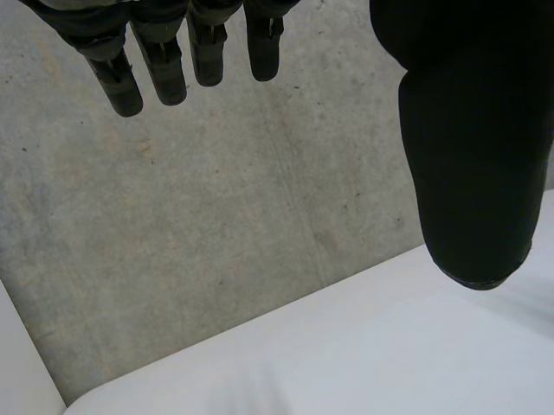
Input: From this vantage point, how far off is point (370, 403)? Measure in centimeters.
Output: 40 cm
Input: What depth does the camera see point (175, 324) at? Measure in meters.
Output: 0.69 m
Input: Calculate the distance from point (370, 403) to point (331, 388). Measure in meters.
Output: 0.06 m
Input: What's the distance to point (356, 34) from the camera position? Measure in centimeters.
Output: 71 cm
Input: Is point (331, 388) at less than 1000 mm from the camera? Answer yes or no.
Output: yes
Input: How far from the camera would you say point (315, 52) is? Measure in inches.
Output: 27 in
